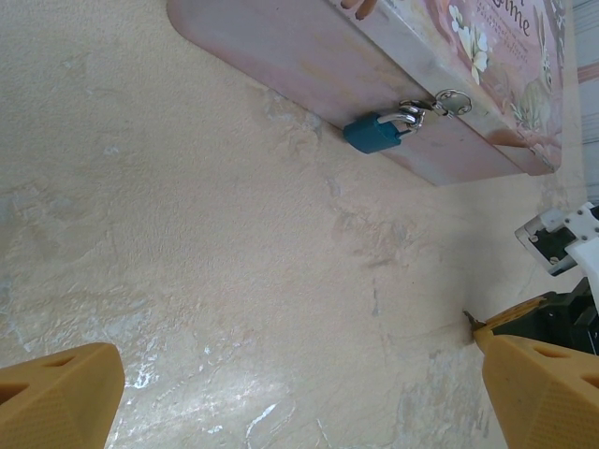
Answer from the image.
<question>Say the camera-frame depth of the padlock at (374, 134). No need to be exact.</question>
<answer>approx. 0.21 metres</answer>
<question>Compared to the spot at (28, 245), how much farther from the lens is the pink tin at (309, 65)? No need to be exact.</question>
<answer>approx. 0.04 metres</answer>
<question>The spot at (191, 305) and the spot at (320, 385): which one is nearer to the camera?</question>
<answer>the spot at (191, 305)</answer>
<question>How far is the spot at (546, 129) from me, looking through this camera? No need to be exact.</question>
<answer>approx. 0.23 metres</answer>
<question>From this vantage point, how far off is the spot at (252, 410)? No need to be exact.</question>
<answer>approx. 0.18 metres</answer>
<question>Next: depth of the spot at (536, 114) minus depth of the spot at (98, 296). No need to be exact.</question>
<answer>approx. 0.07 metres</answer>
